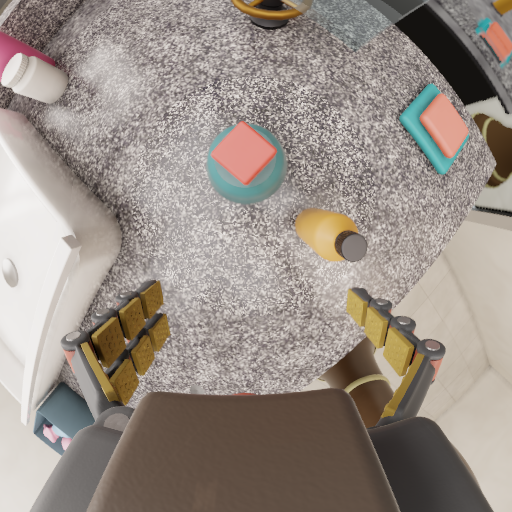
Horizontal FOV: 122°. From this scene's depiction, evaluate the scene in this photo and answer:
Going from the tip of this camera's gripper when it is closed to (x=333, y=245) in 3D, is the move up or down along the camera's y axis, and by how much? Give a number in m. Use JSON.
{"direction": "up", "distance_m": 0.045}

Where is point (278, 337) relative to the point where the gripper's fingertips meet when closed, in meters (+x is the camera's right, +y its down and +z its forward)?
(0.039, 0.105, 0.230)

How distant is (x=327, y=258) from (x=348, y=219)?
1.80 inches

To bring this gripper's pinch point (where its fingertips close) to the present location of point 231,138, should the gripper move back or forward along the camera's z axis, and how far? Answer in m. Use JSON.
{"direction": "forward", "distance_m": 0.055}

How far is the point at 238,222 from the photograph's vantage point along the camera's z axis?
0.346 m

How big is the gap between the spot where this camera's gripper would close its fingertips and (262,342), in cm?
25.9

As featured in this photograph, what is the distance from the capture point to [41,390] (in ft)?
1.076

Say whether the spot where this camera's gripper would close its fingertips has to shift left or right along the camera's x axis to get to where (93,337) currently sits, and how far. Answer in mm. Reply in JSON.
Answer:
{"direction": "left", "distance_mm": 71}

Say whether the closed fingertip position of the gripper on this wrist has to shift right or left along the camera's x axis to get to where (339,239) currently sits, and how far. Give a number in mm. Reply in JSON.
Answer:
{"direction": "right", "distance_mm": 74}

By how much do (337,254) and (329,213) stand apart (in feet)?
0.148

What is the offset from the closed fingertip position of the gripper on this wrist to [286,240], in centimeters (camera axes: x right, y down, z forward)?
(4.6, -5.8, 18.8)

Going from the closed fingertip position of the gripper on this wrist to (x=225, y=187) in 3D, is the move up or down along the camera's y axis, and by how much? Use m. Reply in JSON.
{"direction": "up", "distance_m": 0.116}

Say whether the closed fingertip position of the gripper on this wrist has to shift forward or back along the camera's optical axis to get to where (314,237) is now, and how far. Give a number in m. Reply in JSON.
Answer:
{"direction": "forward", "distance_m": 0.073}

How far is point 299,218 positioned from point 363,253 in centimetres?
14.2

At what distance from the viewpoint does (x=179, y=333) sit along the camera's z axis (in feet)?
1.287

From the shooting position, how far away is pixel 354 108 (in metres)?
0.302

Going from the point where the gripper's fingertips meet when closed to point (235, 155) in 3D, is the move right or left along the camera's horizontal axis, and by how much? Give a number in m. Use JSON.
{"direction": "left", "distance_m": 0.020}

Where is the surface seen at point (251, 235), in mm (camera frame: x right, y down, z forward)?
(-7, -30, 351)

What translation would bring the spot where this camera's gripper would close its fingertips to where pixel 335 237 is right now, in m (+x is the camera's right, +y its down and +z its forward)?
(0.075, -0.052, 0.052)

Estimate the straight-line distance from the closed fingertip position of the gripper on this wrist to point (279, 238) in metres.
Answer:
0.200
